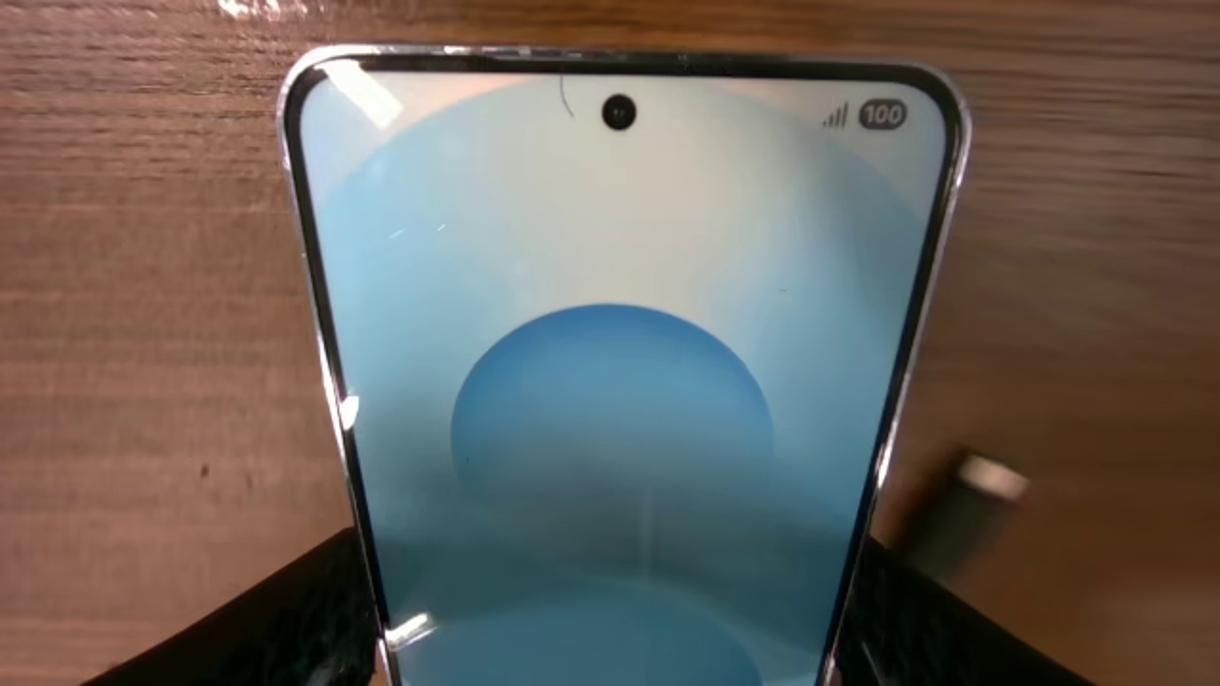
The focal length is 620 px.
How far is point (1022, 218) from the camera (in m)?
0.099
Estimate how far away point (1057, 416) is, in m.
0.115
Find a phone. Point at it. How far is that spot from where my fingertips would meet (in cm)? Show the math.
Where the fingertips would meet: pixel (604, 563), depth ≈ 9.5 cm
Phone: pixel (624, 231), depth ≈ 6.9 cm
Forward = object depth - fingertip depth = 6.9 - 9.5 = -2.6 cm
Right of the fingertips ≈ 0.2 cm
Down from the fingertips ≈ -4.6 cm
Distance = sqrt(forward^2 + right^2 + down^2) = sqrt((-2.6)^2 + 0.2^2 + (-4.6)^2) = 5.3 cm
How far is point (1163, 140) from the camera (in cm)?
9.4
